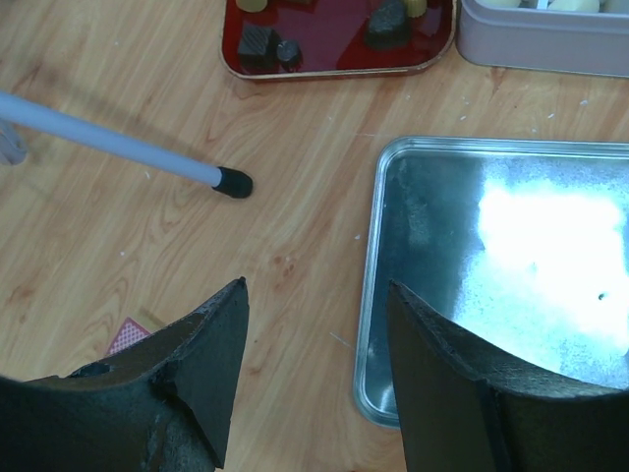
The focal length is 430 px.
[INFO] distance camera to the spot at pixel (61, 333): 333 millimetres
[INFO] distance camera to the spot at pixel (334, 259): 291 millimetres
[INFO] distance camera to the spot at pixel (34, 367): 335 millimetres
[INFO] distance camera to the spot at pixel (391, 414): 265 millimetres
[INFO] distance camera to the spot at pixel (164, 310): 316 millimetres
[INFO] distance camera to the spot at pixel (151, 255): 325 millimetres
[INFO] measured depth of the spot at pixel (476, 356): 84 millimetres
